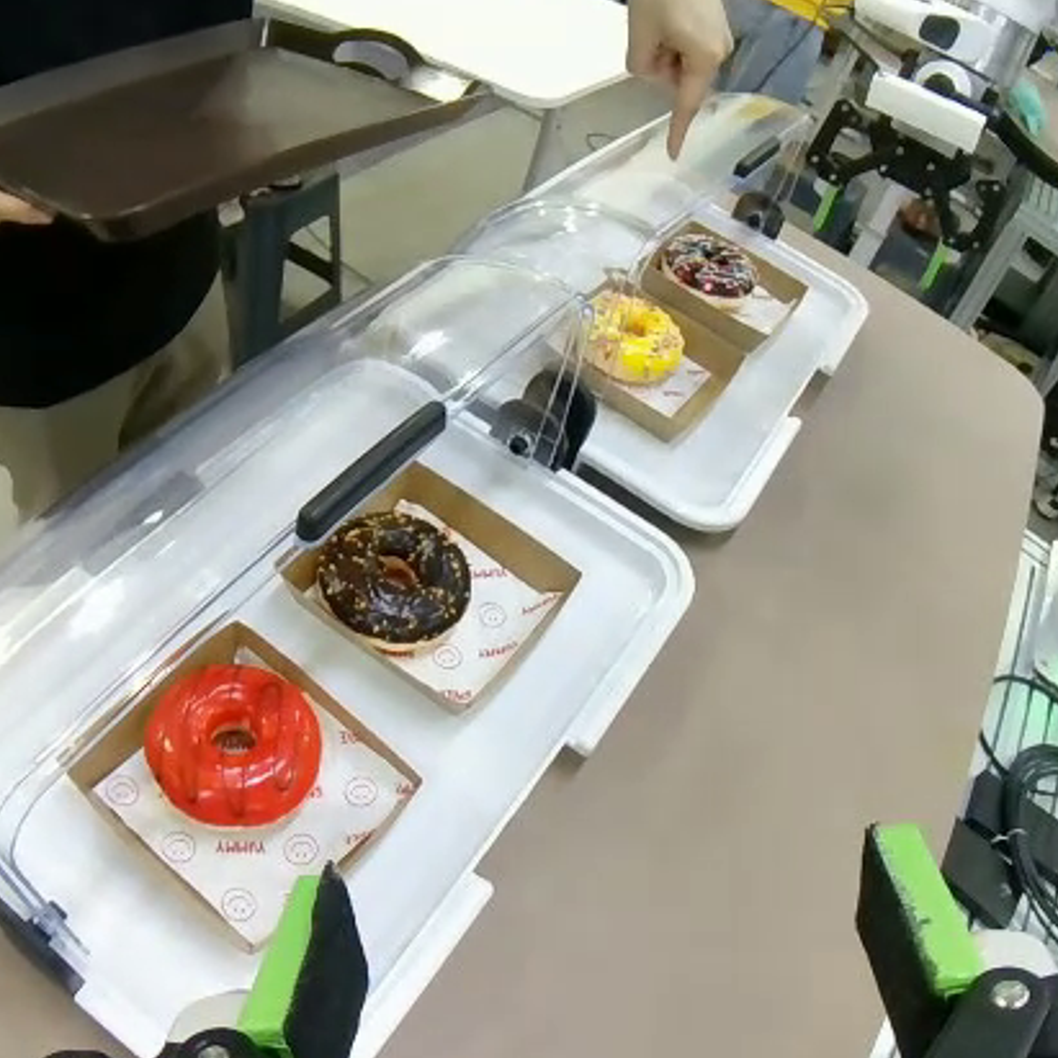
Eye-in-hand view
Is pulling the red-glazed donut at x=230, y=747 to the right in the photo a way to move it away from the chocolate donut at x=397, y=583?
no
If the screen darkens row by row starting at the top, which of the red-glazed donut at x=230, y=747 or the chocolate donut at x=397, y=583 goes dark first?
the chocolate donut
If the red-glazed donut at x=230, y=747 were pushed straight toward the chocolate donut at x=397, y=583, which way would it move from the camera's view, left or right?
right
